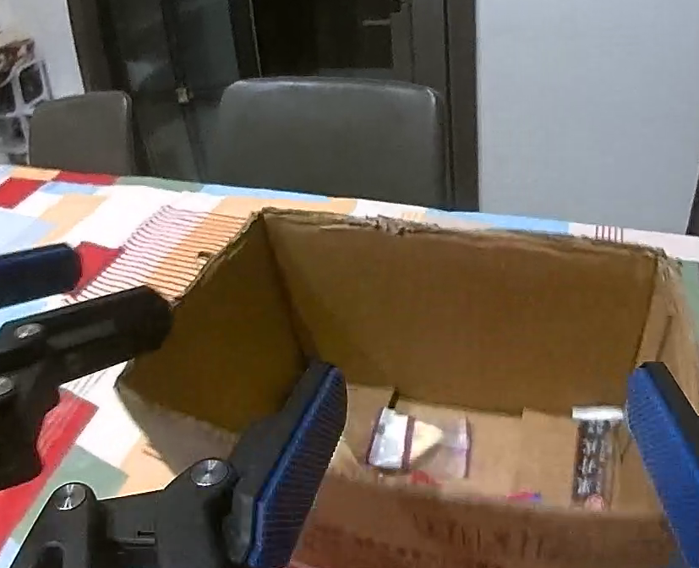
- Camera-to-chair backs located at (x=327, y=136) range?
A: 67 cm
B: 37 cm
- A: 67 cm
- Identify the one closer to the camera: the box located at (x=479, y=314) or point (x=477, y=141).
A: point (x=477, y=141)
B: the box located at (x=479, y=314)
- B: the box located at (x=479, y=314)
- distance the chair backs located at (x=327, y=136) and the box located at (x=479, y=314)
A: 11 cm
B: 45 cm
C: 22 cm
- B: 45 cm
